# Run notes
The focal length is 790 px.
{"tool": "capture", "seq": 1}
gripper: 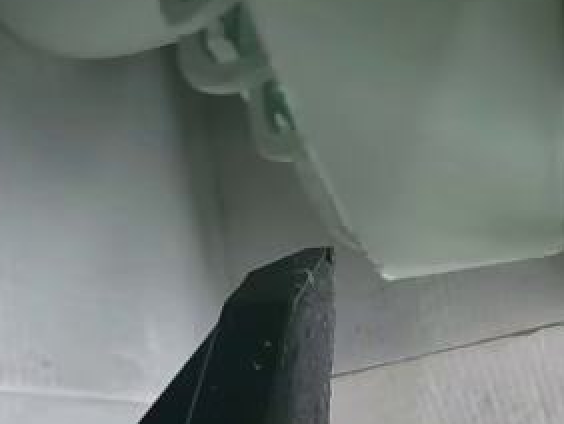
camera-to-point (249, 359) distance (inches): 3
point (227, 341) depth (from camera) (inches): 3
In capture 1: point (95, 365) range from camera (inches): 5
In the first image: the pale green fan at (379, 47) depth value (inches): 3
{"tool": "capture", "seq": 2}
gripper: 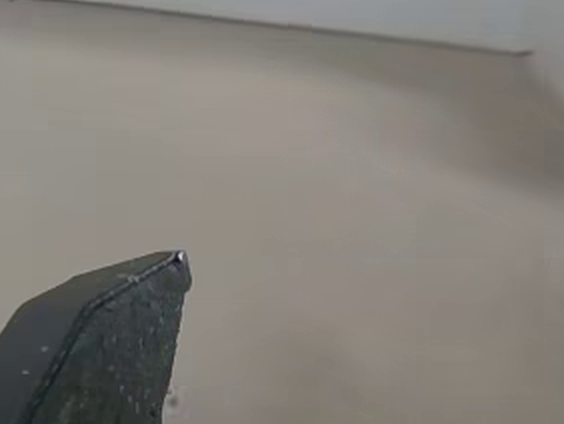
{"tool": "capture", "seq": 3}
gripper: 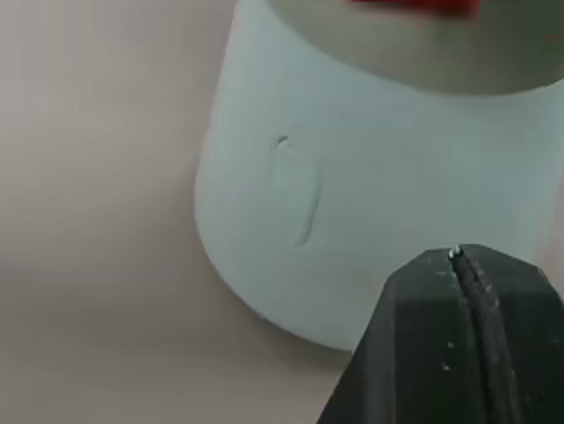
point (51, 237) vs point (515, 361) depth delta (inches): 4
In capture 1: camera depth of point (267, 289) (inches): 3
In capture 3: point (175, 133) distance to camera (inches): 8
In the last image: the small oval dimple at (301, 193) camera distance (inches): 5
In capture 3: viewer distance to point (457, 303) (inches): 3
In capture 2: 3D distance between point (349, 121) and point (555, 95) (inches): 2
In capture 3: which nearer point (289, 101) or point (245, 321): point (289, 101)
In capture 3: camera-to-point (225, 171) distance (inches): 6
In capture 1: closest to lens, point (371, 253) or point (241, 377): point (241, 377)
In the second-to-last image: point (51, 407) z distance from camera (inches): 3
